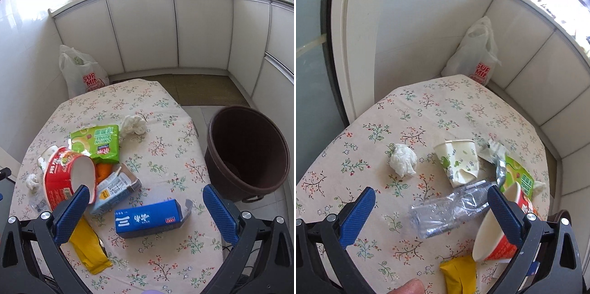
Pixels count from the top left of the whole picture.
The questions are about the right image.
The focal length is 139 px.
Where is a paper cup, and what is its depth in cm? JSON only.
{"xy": [460, 162], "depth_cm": 25.4}
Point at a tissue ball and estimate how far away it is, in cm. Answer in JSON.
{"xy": [403, 159], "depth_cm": 21.8}
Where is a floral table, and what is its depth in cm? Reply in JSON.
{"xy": [434, 108], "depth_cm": 32.5}
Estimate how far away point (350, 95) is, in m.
0.202
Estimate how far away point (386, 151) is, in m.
0.247
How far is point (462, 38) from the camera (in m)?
0.599
